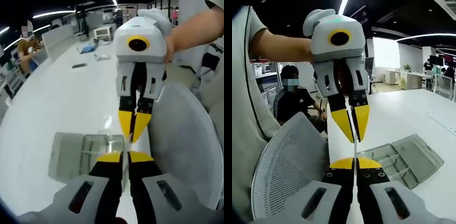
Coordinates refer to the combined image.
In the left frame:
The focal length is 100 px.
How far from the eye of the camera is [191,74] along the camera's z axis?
171.7 centimetres

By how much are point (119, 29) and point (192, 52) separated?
2485mm

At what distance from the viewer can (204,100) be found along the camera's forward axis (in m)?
0.168

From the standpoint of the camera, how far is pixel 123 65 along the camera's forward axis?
0.146 meters

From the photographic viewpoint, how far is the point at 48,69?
29.86 inches

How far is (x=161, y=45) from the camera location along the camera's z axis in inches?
3.61

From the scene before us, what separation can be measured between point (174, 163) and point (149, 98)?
220mm

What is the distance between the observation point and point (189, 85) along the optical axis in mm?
1508

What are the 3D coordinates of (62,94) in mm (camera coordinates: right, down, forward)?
(-271, -91, 483)

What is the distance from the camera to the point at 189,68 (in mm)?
1854

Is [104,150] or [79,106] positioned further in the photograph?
[79,106]

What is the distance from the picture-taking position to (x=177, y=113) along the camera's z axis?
240 mm

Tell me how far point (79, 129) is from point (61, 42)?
1.230 meters

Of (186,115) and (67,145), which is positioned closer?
(186,115)

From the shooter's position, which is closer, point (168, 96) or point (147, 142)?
point (168, 96)

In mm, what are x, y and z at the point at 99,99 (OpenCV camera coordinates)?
(-52, -55, 425)

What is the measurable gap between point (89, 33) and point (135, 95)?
241.4 centimetres

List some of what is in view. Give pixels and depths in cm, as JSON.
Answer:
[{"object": "grey tray", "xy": [69, 157], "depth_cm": 26.6}]
